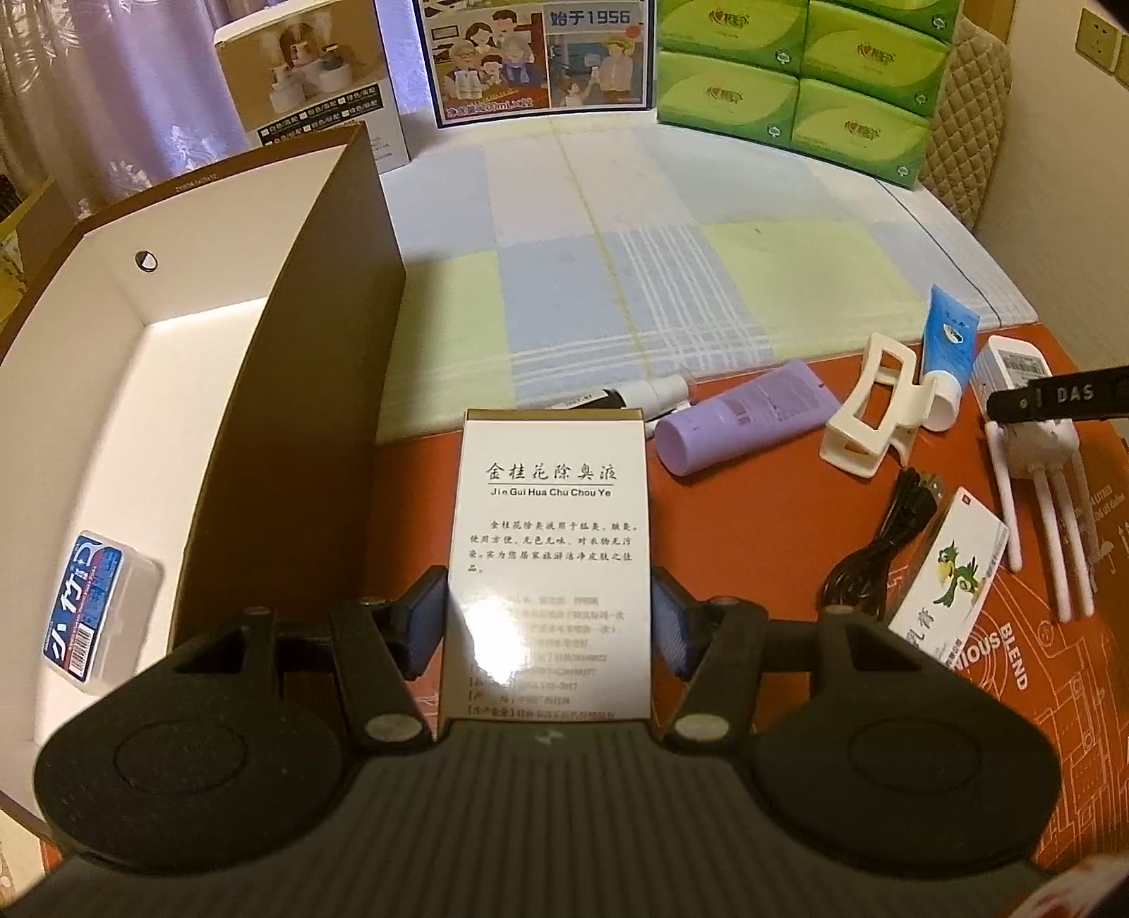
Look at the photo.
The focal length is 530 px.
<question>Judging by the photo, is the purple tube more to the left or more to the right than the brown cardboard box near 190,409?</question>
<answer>right</answer>
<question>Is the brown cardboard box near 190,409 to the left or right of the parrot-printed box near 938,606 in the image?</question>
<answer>left</answer>
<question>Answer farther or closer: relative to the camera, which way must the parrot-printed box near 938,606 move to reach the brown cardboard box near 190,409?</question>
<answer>farther</answer>
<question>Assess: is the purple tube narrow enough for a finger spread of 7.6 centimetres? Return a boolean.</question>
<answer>true</answer>
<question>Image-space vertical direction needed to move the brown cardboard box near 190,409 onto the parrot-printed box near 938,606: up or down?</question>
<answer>down</answer>
